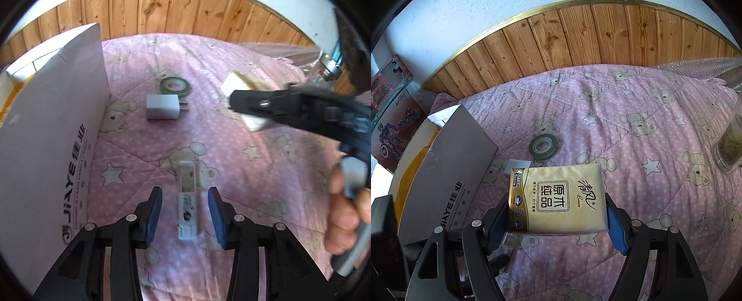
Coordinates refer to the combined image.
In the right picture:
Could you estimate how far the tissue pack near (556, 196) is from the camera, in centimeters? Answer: 9.7
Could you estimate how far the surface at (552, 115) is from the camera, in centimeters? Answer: 28.2
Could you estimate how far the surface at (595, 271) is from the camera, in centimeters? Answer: 12.0
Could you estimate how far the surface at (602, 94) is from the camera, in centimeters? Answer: 28.0
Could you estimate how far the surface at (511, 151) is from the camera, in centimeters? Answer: 25.9
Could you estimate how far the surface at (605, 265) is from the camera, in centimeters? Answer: 12.1
